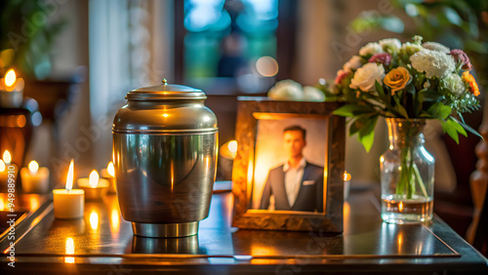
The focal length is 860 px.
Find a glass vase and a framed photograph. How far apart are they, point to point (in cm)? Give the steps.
Glass vase: pixel (406, 174), depth: about 152.5 cm
Framed photograph: pixel (288, 166), depth: about 150.6 cm
Gap across the image: about 21.0 cm
Depth gap = 152.5 - 150.6 = 1.9 cm
Distance = sqrt(gap across the image^2 + depth gap^2) = sqrt(21.0^2 + 1.9^2) = 21.1 cm
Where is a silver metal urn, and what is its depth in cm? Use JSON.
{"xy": [165, 159], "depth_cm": 134.3}
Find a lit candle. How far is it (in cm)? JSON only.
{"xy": [68, 199], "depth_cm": 152.2}
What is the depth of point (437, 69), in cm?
141.8
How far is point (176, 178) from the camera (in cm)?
135.1
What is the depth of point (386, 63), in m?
1.50
